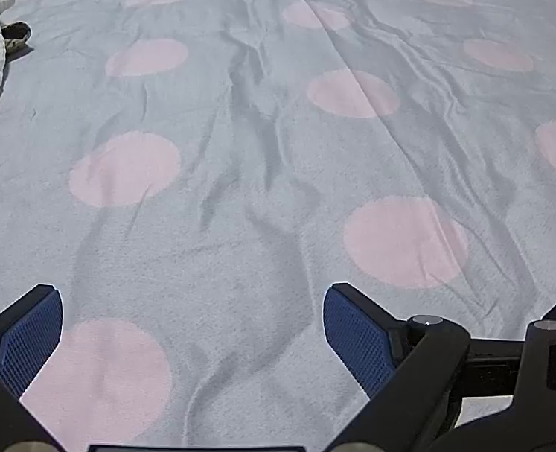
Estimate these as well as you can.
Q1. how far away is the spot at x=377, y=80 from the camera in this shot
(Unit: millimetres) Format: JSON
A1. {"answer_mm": 434}

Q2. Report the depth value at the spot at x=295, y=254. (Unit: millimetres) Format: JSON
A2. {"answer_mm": 298}

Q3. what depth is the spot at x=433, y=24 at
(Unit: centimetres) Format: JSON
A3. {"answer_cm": 52.2}

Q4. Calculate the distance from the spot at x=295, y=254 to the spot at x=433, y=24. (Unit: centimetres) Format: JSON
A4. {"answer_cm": 34.3}

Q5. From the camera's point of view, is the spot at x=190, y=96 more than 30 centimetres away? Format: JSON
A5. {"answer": true}

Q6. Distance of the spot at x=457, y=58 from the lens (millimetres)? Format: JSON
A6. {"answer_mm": 471}

